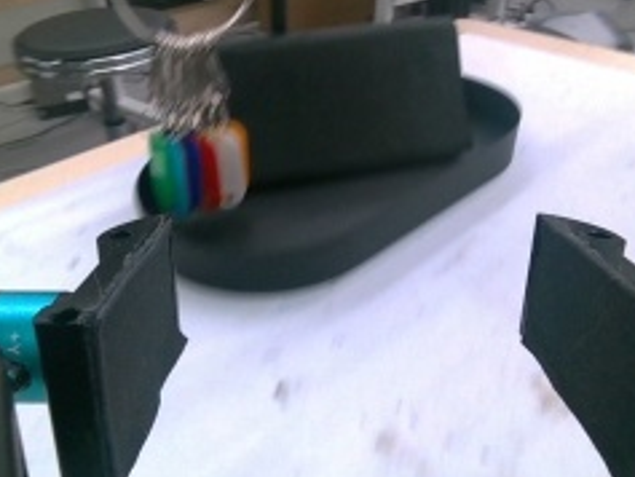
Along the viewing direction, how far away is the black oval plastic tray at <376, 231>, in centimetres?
33 cm

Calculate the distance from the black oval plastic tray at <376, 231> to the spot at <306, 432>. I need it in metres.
0.13 m

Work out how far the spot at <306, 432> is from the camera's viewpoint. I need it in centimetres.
24 cm

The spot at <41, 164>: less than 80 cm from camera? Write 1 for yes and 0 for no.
0

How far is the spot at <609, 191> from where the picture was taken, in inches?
15 in

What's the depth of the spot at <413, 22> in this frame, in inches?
16 in

